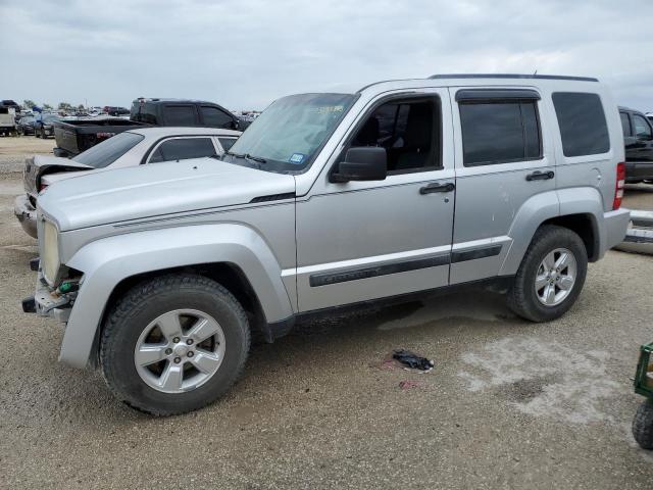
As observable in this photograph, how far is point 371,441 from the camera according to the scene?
3102mm

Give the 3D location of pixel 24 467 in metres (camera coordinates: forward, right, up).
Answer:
(2.89, -1.58, -1.16)

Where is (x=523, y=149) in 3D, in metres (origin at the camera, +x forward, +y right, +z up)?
(4.35, 1.55, 0.75)

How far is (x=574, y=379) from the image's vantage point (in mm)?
3814

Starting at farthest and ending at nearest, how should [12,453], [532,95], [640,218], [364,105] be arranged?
[640,218] → [532,95] → [364,105] → [12,453]

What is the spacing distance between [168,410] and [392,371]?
61.0 inches

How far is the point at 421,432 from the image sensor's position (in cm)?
319

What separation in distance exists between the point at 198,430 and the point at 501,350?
237 centimetres

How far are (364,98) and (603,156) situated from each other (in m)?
2.33

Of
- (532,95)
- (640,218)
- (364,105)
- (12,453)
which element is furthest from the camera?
(640,218)

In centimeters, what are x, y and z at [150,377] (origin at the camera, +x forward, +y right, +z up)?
(322, -103, -77)

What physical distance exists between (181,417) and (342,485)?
1.16 m

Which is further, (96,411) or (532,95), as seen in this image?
(532,95)

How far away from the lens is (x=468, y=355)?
419cm

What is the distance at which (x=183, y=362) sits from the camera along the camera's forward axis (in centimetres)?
329

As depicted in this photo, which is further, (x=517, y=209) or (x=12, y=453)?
(x=517, y=209)

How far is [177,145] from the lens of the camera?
668 centimetres

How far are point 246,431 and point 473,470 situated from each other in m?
1.28

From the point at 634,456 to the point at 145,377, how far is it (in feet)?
8.96

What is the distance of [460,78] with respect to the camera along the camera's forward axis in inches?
163

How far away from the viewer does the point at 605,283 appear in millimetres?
5969

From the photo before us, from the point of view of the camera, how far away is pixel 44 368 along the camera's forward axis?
3.98 m

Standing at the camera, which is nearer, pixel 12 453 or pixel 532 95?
pixel 12 453
